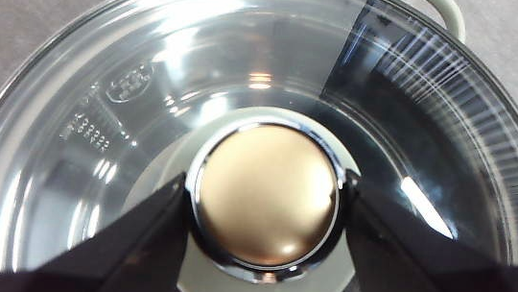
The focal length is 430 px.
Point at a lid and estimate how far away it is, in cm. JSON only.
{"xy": [349, 83], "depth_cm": 23.4}
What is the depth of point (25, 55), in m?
0.34
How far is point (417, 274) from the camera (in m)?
0.10
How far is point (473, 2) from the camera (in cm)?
38.3
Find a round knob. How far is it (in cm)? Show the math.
Pixel: (269, 185)
Opposite edges: (264, 266), (271, 124)
Span in the image = √((271 − 264)² + (266 − 124)²) = 142 px
Actual span ≈ 3.9 cm
Distance from the camera = focal length × actual span / span in the image = 430 × 3.9 / 142 = 11.8 cm
